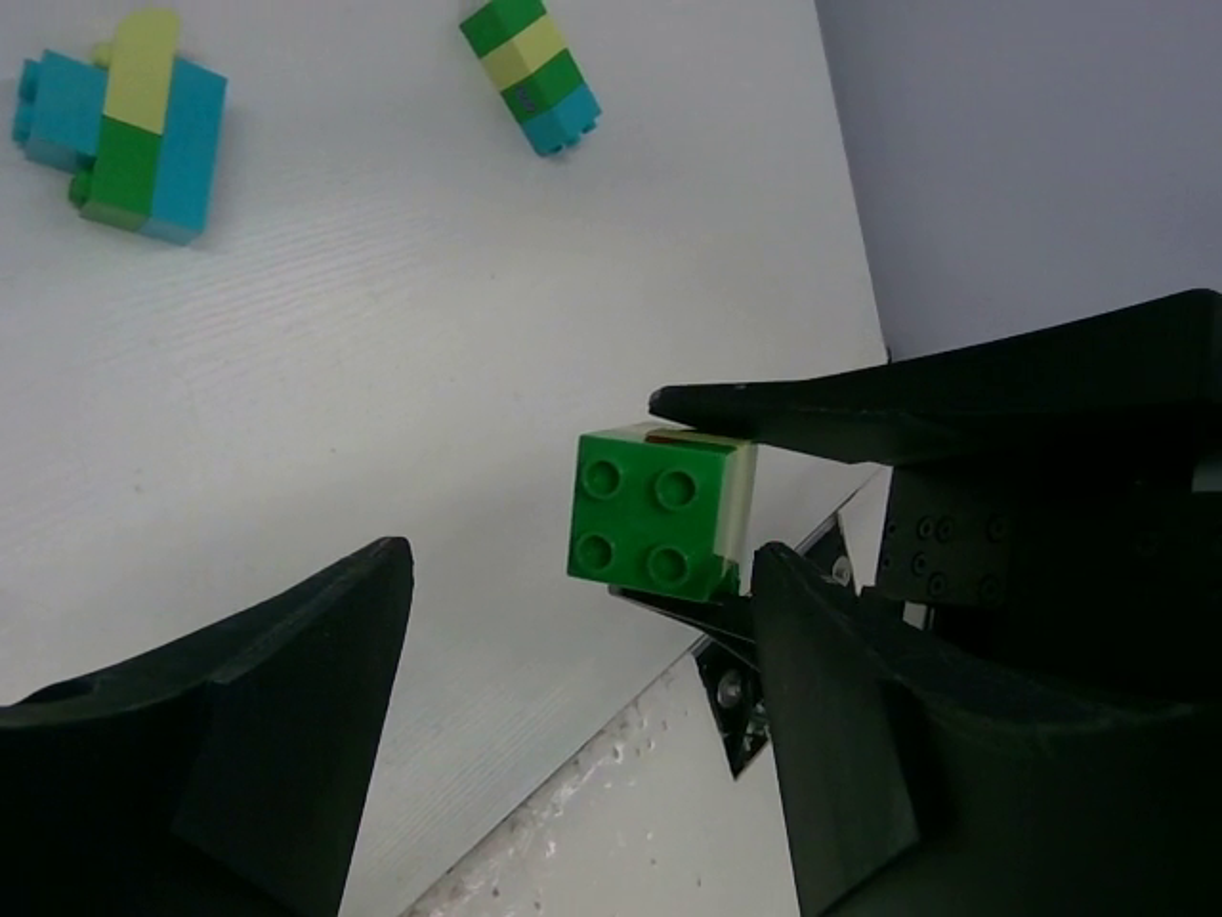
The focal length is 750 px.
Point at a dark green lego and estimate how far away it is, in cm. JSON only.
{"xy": [558, 77], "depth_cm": 39.6}
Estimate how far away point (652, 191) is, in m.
0.489
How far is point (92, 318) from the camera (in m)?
0.292
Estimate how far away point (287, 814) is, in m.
0.093
